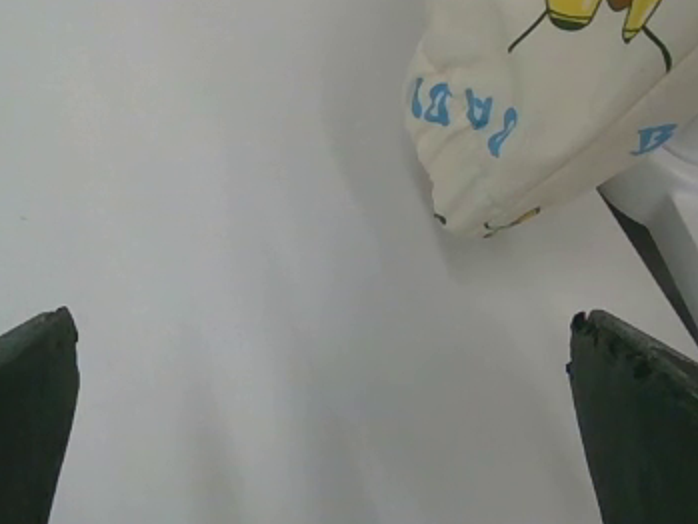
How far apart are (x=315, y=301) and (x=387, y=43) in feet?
0.473

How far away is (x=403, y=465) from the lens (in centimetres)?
25.4

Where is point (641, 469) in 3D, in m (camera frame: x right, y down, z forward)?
(0.039, 0.028, 0.118)

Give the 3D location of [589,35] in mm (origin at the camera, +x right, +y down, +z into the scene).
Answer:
(58, -55, 208)

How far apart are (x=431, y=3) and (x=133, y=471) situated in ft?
0.515

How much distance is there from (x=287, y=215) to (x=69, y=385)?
0.536 feet

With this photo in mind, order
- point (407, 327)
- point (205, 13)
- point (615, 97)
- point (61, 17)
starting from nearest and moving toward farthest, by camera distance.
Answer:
point (615, 97) → point (407, 327) → point (61, 17) → point (205, 13)

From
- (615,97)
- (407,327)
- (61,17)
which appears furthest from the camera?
(61,17)

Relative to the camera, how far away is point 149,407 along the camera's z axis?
0.245 m

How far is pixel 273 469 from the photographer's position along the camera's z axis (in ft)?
0.799

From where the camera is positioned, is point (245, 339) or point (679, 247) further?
point (679, 247)

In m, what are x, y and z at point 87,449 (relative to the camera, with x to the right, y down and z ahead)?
(-0.071, 0.050, 0.234)

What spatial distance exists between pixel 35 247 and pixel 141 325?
0.043m

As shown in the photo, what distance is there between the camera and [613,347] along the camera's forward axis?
13.0 centimetres

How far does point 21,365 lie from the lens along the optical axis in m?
0.121

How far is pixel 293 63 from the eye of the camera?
35.1 cm

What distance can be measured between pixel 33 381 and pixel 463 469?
0.161 metres

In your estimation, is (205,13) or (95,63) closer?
(95,63)

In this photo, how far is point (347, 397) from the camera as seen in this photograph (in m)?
0.263

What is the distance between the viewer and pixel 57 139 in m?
0.297

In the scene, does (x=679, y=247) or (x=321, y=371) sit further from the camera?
(x=679, y=247)

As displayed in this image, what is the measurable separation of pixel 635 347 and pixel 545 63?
0.113 m

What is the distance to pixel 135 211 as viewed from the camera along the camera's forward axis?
0.937ft
